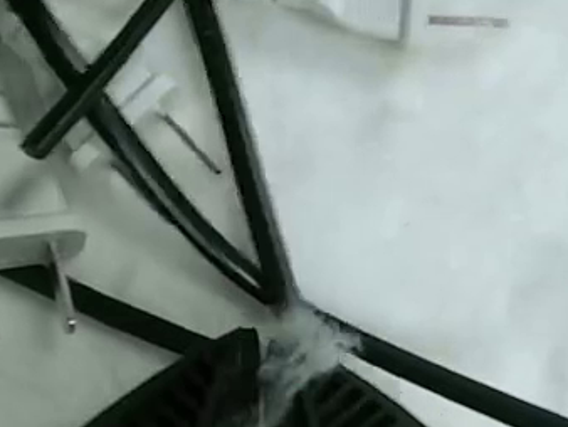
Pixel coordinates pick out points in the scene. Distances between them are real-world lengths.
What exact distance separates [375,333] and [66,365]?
5.6cm

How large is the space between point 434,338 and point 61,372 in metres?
0.07

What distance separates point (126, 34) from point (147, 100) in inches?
0.53

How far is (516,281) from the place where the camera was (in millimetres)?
136

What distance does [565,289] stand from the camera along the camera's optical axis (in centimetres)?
13.6

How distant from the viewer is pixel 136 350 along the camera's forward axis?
0.14 metres

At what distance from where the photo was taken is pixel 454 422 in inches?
5.22

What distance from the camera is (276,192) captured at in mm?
140

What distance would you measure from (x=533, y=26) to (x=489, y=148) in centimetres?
2.5

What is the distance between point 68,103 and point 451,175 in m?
0.07

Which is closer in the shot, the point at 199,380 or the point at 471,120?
the point at 199,380

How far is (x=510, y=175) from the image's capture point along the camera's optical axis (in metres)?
0.14

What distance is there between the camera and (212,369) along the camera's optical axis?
11.8 cm

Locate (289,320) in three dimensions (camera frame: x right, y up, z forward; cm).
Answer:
(0.1, -1.8, 12.8)

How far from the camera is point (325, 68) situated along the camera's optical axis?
0.14 meters

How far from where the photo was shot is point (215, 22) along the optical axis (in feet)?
0.46

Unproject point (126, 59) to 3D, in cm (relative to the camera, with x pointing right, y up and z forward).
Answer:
(-2.6, 2.6, 13.0)

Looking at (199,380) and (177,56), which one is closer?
(199,380)

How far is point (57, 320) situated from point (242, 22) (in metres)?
0.07

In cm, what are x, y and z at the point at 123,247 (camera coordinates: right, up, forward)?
(-2.9, -0.6, 13.9)
